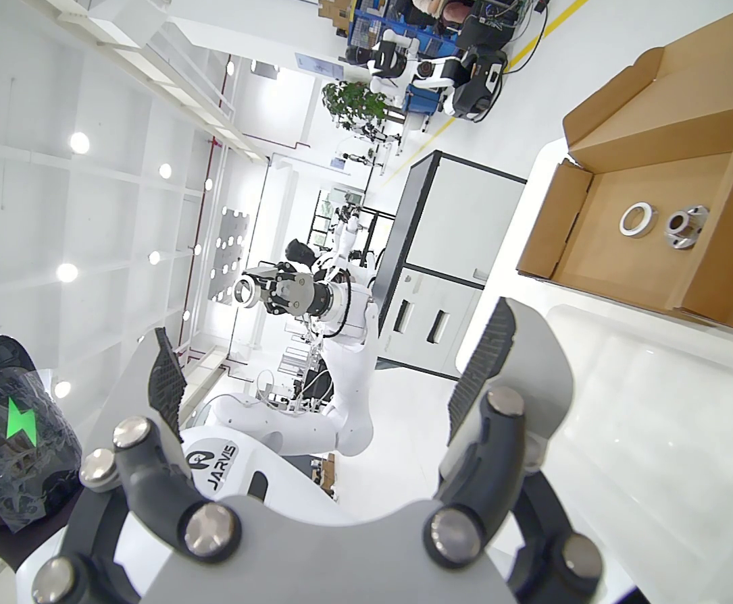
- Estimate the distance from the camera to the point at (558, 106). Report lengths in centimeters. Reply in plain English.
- From the viewpoint of this photo, the point at (558, 106) is 213 centimeters away.
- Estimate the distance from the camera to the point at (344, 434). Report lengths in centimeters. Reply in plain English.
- From the viewpoint of this photo, the point at (344, 434) is 64 centimeters away.
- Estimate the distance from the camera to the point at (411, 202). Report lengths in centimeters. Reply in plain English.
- From the viewpoint of this photo, the point at (411, 202) is 117 centimeters away.
